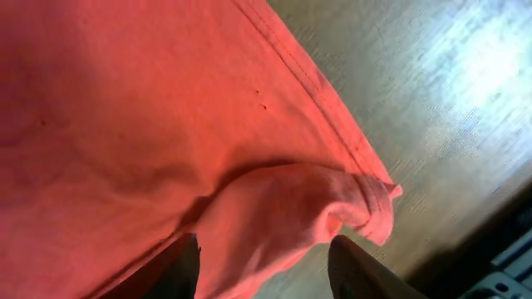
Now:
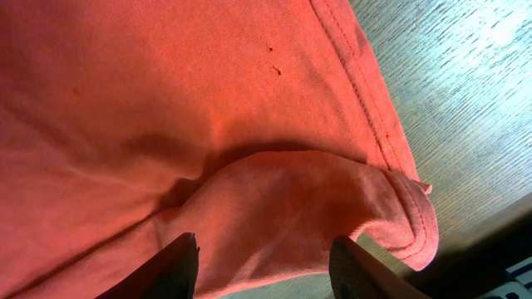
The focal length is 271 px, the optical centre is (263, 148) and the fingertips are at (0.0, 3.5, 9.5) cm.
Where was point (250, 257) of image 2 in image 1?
[254, 253]
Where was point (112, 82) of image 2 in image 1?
[145, 126]
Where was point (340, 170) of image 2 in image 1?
[315, 174]
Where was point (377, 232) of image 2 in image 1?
[343, 215]
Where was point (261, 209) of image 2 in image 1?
[258, 212]
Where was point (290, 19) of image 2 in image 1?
[268, 70]
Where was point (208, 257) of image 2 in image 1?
[223, 259]
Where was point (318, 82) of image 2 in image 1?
[295, 112]
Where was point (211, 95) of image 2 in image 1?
[216, 130]
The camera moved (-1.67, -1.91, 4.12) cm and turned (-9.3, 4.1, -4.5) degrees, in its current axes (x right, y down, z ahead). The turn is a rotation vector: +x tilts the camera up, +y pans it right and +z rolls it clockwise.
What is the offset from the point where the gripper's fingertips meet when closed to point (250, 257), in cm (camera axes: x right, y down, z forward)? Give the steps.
Same point in image 1: (254, 253)
Lens distortion: small
Without the rotation = (254, 253) rotated by (9.3, -4.1, 4.5) degrees = (229, 204)
Shift in y = 204 - 257 = -53 px
Pixels from centre = 204 - 148 = 56 px
Depth = (focal length * move down - pixels from centre * move ahead) / shift = (271 * (-1.91) - 56 * 4.12) / (-53) = (-517.61 - 230.72) / (-53) = -748.33 / (-53) = 14.1 cm
Right of the camera = (x - centre x) * depth / focal length = (250 - 263) * 14.1 / 271 = -0.7 cm
Down from the camera = (y - centre y) * depth / focal length = (257 - 148) * 14.1 / 271 = 5.7 cm
From the fingertips = (right, down, depth) - fingertips = (-0.7, 5.7, 14.1) - (0.0, 3.5, 9.5) = (-0.7, 2.2, 4.6) cm
If I closed now, would that point be between the fingertips? no
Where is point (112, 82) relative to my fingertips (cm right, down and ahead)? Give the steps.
Same point in image 1: (145, 126)
Lens distortion: small
Without the rotation = (145, 126) rotated by (9.3, -4.1, 4.5) degrees = (121, 68)
Shift in y = 68 - 82 = -14 px
Pixels from centre = 68 - 148 = -80 px
Depth = (focal length * move down - pixels from centre * move ahead) / shift = (271 * (-1.91) - (-80) * 4.12) / (-14) = (-517.61 - (-329.6)) / (-14) = -188.01 / (-14) = 13.4 cm
Right of the camera = (x - centre x) * depth / focal length = (112 - 263) * 13.4 / 271 = -7.5 cm
Down from the camera = (y - centre y) * depth / focal length = (82 - 148) * 13.4 / 271 = -3.3 cm
From the fingertips = (right, down, depth) - fingertips = (-7.5, -3.3, 13.4) - (0.0, 3.5, 9.5) = (-7.5, -6.8, 3.9) cm
If I closed now, would that point be between the fingertips? no
